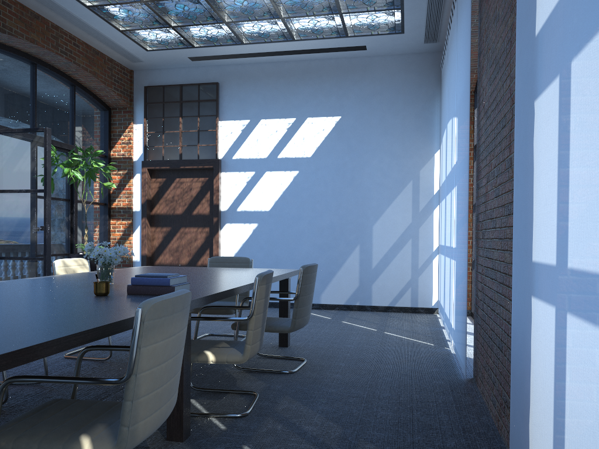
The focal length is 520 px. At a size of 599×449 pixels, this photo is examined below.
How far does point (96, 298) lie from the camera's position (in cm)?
281

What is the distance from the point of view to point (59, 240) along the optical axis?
7.82m

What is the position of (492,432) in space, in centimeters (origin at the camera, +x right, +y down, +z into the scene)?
(115, 112, 309)

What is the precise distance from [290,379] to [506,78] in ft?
8.86

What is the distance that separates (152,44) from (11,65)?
6.37 ft

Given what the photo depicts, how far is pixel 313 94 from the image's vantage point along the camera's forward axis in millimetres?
8301

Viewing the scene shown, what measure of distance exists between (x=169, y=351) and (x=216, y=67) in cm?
743

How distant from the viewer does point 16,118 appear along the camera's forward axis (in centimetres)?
692

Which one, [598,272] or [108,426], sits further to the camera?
[108,426]

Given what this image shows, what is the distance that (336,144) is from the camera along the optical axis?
27.0 feet

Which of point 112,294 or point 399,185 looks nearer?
point 112,294

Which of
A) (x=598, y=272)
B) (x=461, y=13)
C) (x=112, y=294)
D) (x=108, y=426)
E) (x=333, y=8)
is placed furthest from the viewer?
(x=333, y=8)

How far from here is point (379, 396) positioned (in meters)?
3.78

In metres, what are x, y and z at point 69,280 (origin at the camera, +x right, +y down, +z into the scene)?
(-1.75, 0.27, 3.93)

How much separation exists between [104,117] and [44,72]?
1524 millimetres

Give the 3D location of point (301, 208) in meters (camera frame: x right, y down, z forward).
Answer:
(0.03, -0.59, 8.36)

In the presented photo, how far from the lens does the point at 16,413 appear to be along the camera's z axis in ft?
10.9

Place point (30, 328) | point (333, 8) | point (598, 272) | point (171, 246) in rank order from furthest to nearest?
point (171, 246), point (333, 8), point (30, 328), point (598, 272)

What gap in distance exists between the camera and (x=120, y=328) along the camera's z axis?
2084mm

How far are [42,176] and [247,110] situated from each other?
11.3ft

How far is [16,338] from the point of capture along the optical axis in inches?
66.8

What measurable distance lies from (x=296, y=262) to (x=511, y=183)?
5735 millimetres

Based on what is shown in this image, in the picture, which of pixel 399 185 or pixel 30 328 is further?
pixel 399 185
